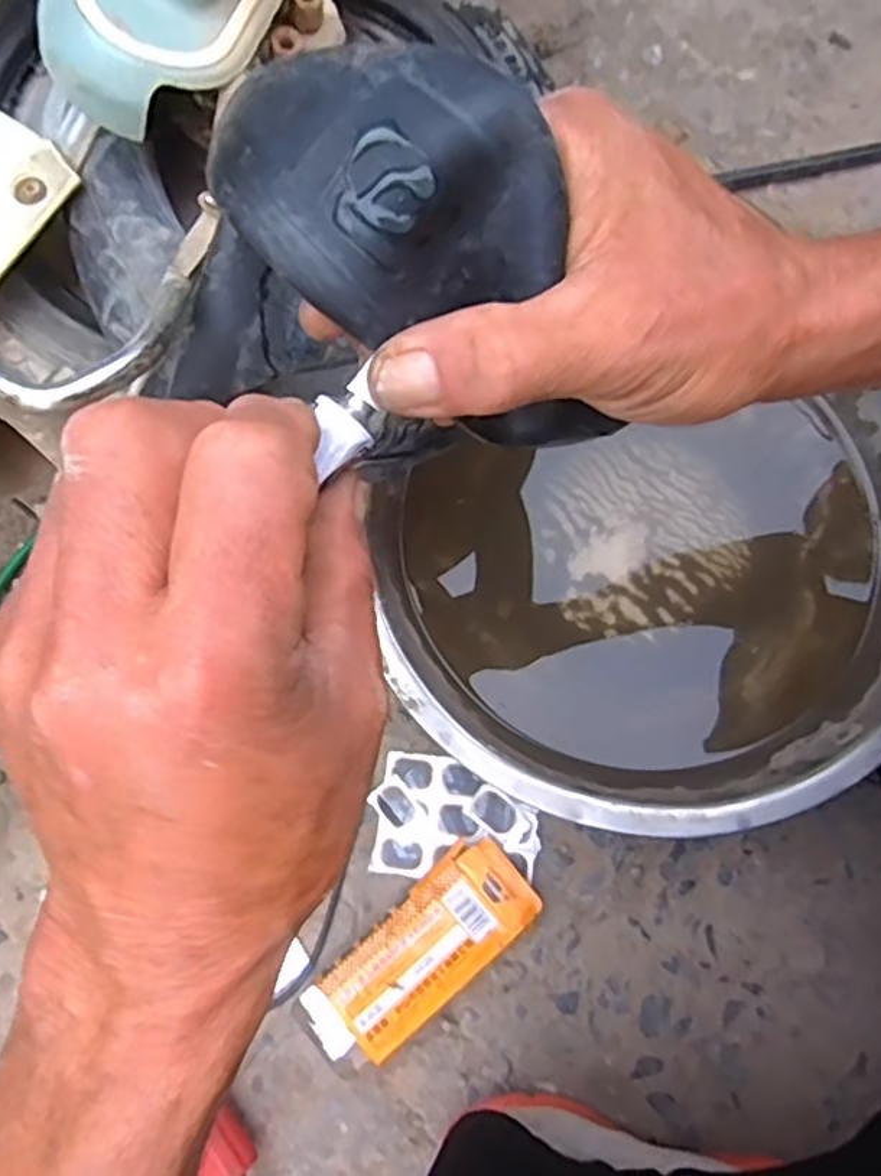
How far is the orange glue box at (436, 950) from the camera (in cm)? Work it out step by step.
Endpoints: (323, 1050), (514, 864)
True size ≈ 20.0 cm
Apparent size = √((514 − 323)² + (1050 − 864)²) = 267 px
Focal length ≈ 830 px
Distance from the camera = focal length × true size / apparent size = 830 × 20.0 / 267 = 62.2 cm
